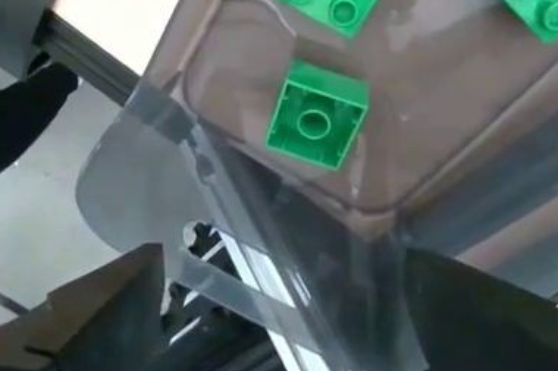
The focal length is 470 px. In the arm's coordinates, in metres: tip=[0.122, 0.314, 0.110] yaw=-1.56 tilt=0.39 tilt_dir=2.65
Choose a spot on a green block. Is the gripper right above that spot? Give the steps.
Green block: pixel (322, 104)
Where the gripper would land: (325, 54)
Error right in the picture ≈ 0.002 m
Error up in the picture ≈ -0.011 m
Picture right, in the arm's axes = (cos(yaw), sin(yaw)) = (cos(-1.56), sin(-1.56)) = (0.011, -1.000)
Picture up, in the arm's axes = (-sin(yaw), cos(yaw)) = (1.000, 0.011)
Move = error right × picture right + error up × picture up = 0.002 × (0.011, -1.000) + (-0.011) × (1.000, 0.011) = (-0.011, -0.002) m
Target = tip + move = (0.122, 0.314) + (-0.011, -0.002) = (0.111, 0.312) m
Distance to move = √((-0.011)² + (-0.002)²) = 0.011 m
Lined up (within 0.02 m)? 0.011 < 0.02, so yes
